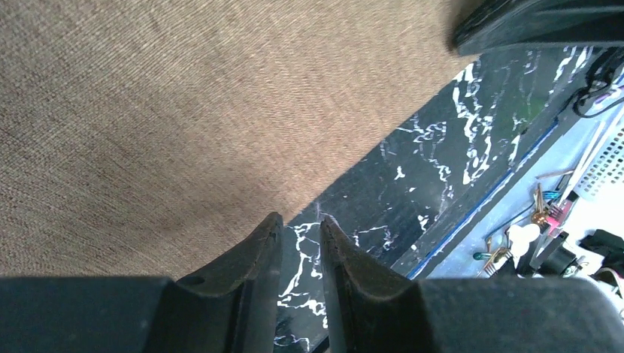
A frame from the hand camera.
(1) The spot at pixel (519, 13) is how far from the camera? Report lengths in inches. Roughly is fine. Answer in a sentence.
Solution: The camera sees the spot at pixel (519, 13) at a depth of 6 in.
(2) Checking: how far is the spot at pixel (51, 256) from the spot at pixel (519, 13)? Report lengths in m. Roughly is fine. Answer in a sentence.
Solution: The spot at pixel (519, 13) lies at a distance from the spot at pixel (51, 256) of about 0.24 m.
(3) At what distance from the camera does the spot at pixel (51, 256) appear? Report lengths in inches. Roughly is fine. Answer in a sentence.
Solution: The spot at pixel (51, 256) lies at roughly 5 in from the camera.
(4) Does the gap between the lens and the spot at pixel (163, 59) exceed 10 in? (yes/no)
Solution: No.
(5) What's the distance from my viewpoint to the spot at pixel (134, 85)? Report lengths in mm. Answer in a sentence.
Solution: The distance from the camera to the spot at pixel (134, 85) is 108 mm.
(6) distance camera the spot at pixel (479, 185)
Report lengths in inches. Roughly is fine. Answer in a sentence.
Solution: The estimated depth of the spot at pixel (479, 185) from the camera is 15 in.
